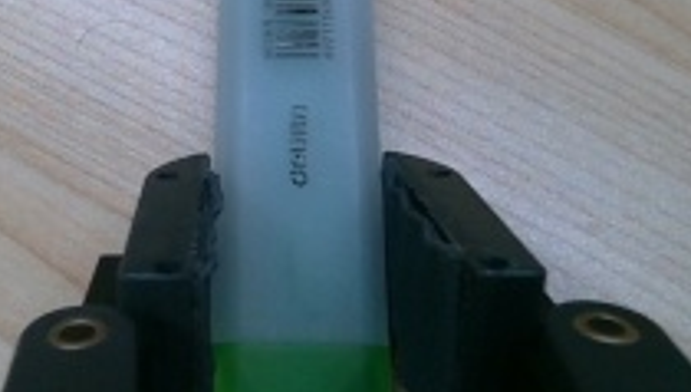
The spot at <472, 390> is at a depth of 75 millimeters.
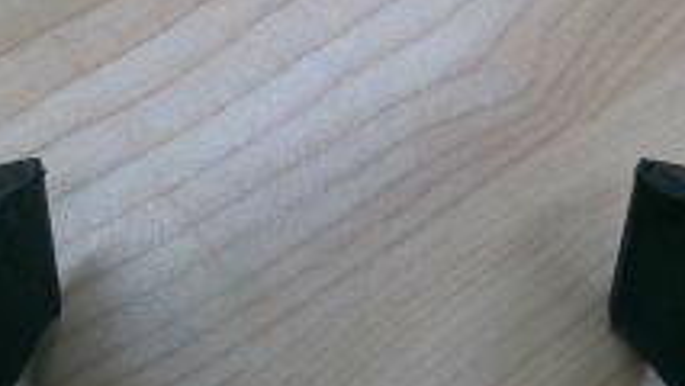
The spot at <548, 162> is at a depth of 114 millimeters.
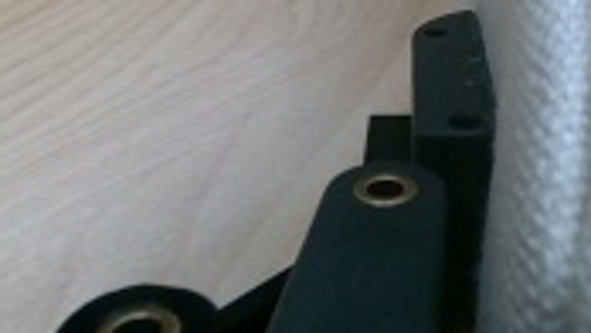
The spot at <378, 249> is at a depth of 71 millimeters.
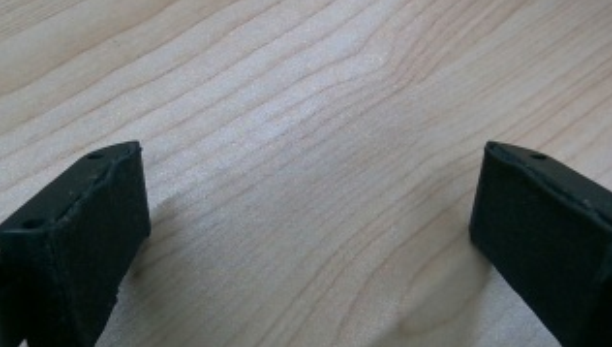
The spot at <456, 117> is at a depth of 118 millimeters.
